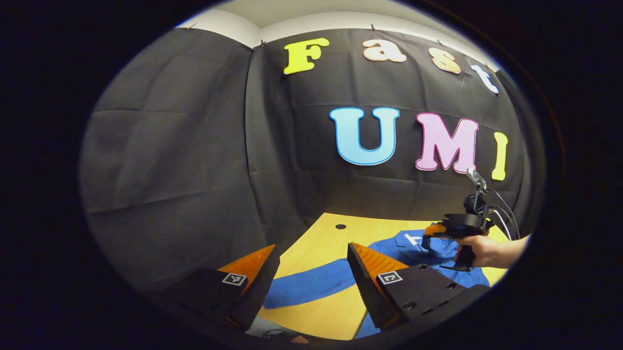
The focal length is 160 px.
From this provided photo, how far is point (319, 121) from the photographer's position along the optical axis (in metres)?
0.722

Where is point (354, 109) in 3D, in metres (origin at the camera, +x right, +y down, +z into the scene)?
(0.199, -0.370, 0.639)

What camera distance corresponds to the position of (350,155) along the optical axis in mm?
720

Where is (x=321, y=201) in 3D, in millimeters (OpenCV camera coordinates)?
(57, 143, 857)

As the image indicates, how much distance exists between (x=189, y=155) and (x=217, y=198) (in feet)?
0.856

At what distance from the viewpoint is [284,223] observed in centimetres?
88.9

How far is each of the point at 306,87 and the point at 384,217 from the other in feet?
2.886

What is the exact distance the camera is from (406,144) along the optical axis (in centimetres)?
60.2

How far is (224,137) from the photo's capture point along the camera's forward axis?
648 millimetres

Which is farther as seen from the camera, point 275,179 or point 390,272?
point 275,179

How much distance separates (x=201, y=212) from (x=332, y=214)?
0.681m

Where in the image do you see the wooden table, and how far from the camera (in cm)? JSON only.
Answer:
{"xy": [331, 238], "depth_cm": 60.6}

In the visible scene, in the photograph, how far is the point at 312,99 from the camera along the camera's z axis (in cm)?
69.4

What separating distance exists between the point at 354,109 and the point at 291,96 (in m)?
0.344

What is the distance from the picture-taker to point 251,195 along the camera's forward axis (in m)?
0.778

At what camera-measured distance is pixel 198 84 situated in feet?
1.543

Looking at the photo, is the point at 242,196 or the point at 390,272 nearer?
the point at 390,272

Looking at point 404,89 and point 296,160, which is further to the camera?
point 296,160
